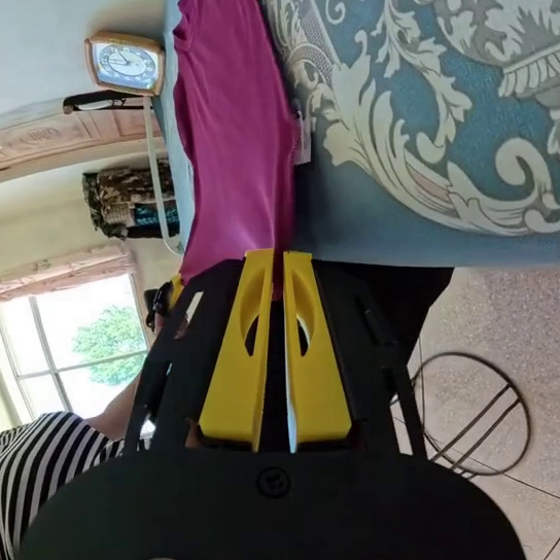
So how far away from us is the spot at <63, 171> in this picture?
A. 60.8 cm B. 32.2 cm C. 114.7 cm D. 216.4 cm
D
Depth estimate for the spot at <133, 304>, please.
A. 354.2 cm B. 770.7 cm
A
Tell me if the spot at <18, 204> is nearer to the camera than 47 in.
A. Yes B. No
B
